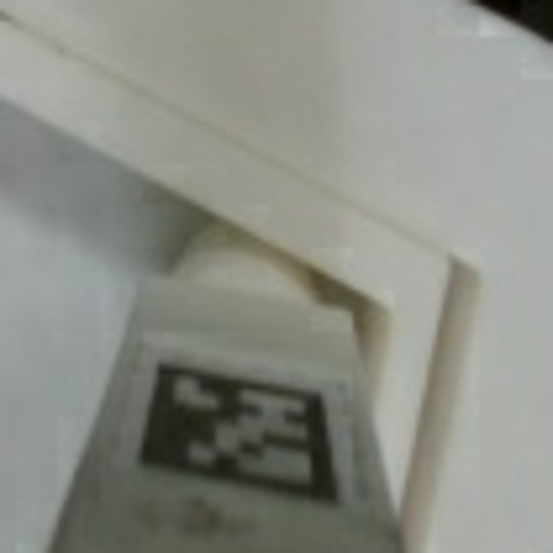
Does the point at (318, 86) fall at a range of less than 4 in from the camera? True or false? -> False.
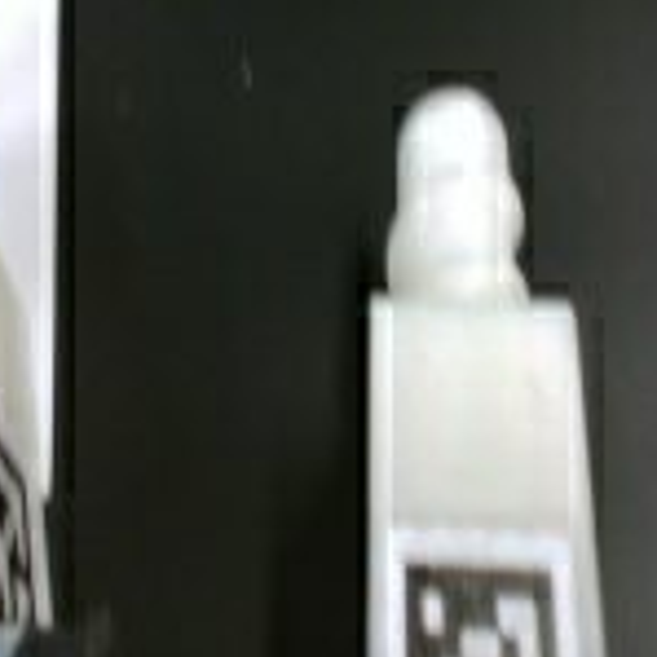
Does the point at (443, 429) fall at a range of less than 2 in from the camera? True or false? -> False.
